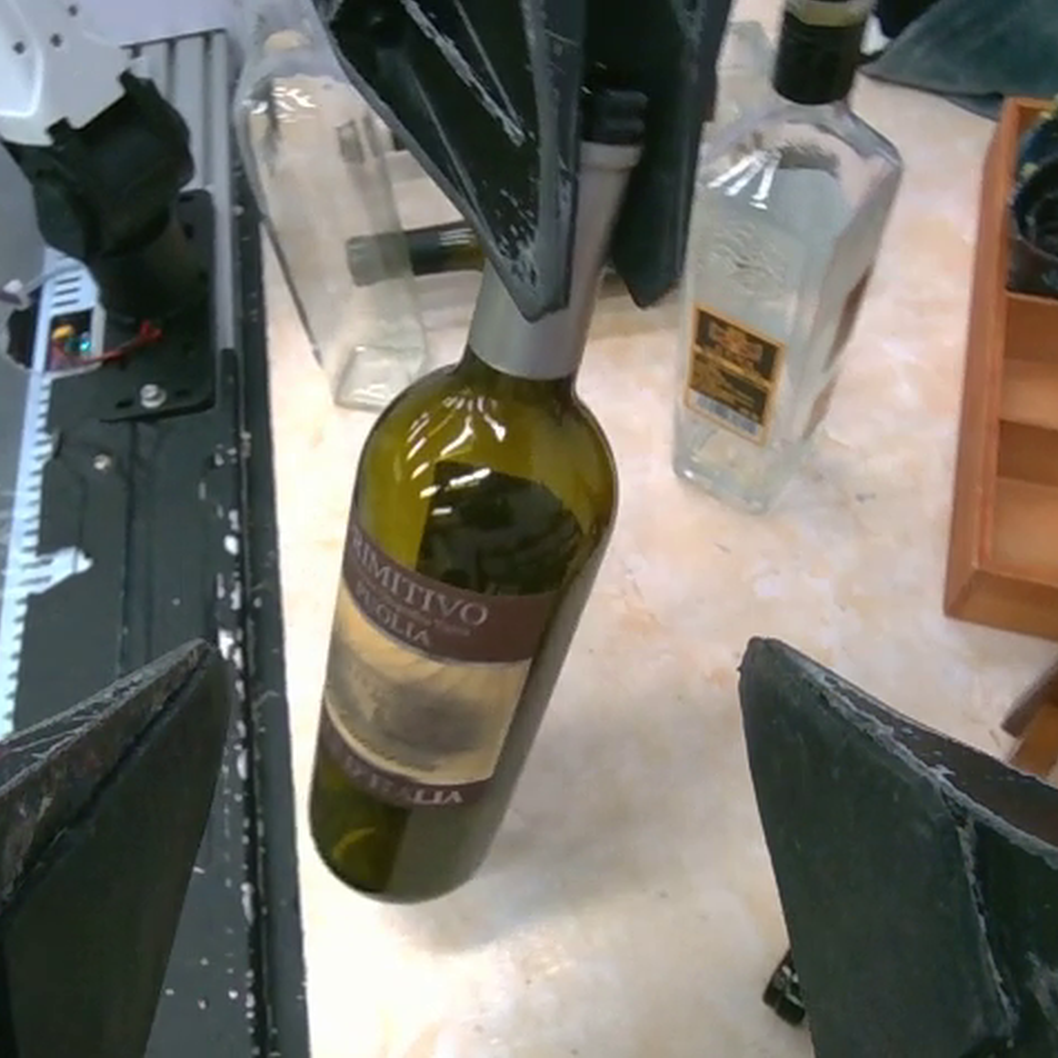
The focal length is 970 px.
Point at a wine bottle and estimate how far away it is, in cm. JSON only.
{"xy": [485, 492], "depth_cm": 24.5}
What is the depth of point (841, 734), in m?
0.108
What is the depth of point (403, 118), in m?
0.209
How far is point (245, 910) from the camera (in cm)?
42.1
